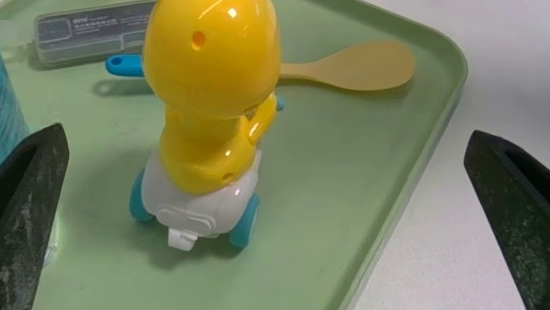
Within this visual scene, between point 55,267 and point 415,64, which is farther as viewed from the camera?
point 415,64

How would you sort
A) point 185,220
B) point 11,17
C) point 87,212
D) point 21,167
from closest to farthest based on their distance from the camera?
point 21,167
point 185,220
point 87,212
point 11,17

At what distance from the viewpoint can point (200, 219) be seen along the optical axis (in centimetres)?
22.2

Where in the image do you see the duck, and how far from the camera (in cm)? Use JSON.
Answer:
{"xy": [206, 83], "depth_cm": 17.7}

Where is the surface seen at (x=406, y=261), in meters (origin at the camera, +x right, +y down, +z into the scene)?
(0.060, 0.049, 0.256)

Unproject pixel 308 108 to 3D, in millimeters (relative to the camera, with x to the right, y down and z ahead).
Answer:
(18, -26, 309)

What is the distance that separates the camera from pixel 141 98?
30.0 centimetres

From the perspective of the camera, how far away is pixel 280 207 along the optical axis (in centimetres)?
26.5

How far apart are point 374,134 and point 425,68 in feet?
0.23

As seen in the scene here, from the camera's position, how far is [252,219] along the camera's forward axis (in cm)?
23.5

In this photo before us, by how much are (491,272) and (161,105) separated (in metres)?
0.19

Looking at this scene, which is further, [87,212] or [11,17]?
[11,17]

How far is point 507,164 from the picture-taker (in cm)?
10.9

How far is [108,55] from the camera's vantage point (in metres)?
0.32

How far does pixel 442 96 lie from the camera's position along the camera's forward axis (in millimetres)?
326

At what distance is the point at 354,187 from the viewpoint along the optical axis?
278mm

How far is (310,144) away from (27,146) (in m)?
0.20
